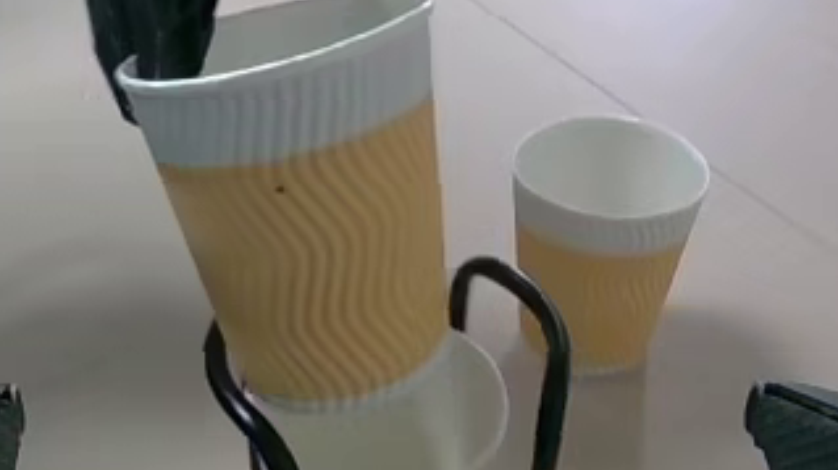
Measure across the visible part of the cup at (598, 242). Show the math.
Actual size ~ 6.1 cm
Opposite edges: (516, 212), (674, 270)
Size in pixels = sqrt((674 - 516)**2 + (270 - 212)**2) = 168 px
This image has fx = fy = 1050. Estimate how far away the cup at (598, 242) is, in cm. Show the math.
Distance = focal length * actual size / size in pixels = 1050 * 6.1 / 168 = 38.1 cm
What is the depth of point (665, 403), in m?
0.395
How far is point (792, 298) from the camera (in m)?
0.438
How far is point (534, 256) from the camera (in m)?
0.398
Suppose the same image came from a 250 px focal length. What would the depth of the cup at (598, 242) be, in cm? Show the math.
Distance = focal length * actual size / size in pixels = 250 * 6.1 / 168 = 9.1 cm
